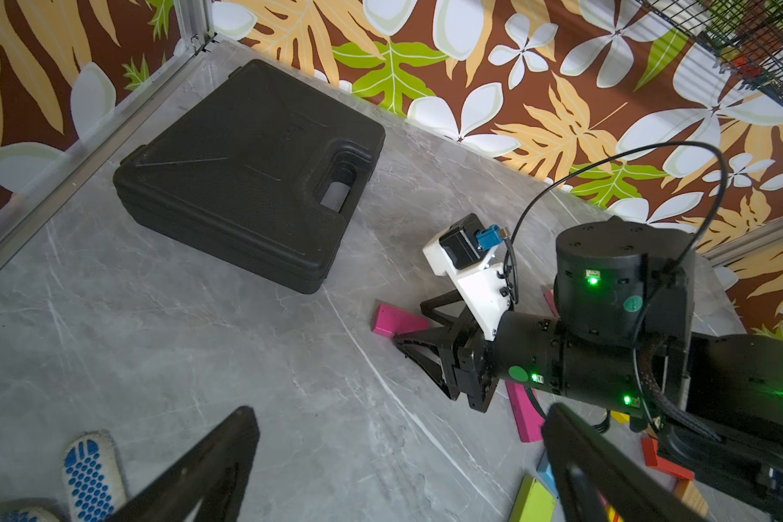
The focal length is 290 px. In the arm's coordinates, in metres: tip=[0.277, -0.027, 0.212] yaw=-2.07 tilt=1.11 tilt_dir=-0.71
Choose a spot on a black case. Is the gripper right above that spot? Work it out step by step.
Black case: at (249, 165)
Going straight down, the gripper lands at: (310, 452)
Gap right in the picture ≈ -0.103 m
Gap up in the picture ≈ 0.217 m
Picture right, in the arm's axes = (cos(yaw), sin(yaw)) = (cos(-2.07), sin(-2.07)) = (-0.479, -0.878)
Picture up, in the arm's axes = (-sin(yaw), cos(yaw)) = (0.878, -0.479)
Move = gap right * picture right + gap up * picture up = -0.103 * (-0.479, -0.878) + 0.217 * (0.878, -0.479) = (0.240, -0.014) m
Target = tip + move = (0.277, -0.027) + (0.240, -0.014) = (0.517, -0.041) m
Distance to move = sqrt(0.240^2 + (-0.014)^2) = 0.240 m
Lined up (within 0.02 m)? 0.240 >= 0.02, so no
